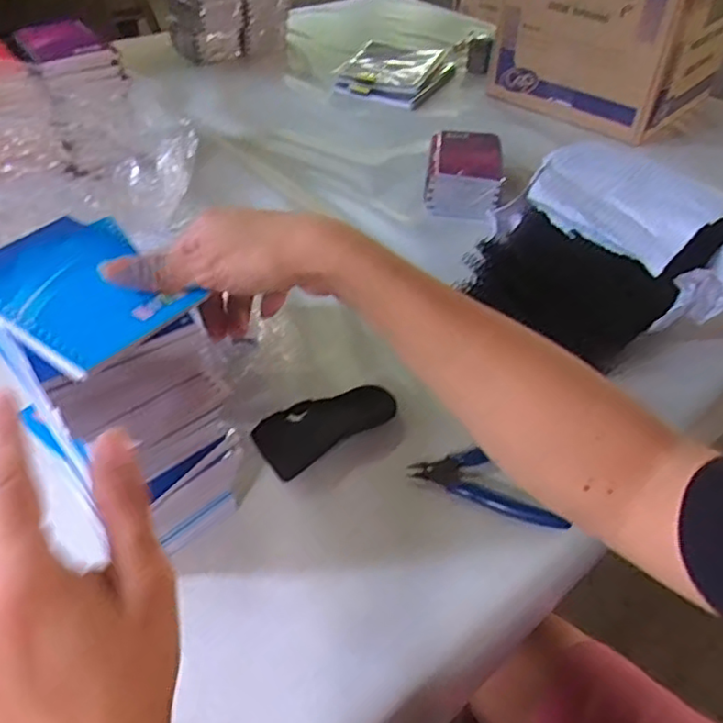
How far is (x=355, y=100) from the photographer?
1.03 meters

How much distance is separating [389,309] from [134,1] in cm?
239.3

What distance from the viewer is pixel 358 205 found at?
0.80m

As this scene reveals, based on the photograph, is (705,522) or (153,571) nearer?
(153,571)

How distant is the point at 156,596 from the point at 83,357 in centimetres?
12.6

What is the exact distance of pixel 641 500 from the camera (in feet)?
1.02

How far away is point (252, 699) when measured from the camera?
0.40m

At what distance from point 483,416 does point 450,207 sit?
501mm

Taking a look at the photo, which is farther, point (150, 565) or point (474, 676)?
point (474, 676)

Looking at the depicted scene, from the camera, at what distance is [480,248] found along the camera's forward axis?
2.103 ft

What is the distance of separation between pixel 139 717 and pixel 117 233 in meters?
0.27

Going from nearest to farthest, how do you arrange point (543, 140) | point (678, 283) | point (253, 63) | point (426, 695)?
point (426, 695) → point (678, 283) → point (543, 140) → point (253, 63)

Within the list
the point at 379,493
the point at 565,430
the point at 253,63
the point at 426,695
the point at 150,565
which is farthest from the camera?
the point at 253,63

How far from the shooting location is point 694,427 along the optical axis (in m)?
0.66

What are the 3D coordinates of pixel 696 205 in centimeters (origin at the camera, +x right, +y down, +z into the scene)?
(30.9, -14.5, 57.2)

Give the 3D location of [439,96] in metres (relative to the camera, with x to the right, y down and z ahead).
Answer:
(0.146, -0.499, 1.154)

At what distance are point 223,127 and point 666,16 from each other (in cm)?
62.5

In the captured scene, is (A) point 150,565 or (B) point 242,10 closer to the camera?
(A) point 150,565

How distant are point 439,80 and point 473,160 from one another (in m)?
0.44

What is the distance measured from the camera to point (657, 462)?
1.014 ft

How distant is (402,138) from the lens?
1000 millimetres

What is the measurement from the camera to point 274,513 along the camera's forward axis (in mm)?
486

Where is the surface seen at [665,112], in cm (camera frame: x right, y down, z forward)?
(46.6, -38.2, 94.1)
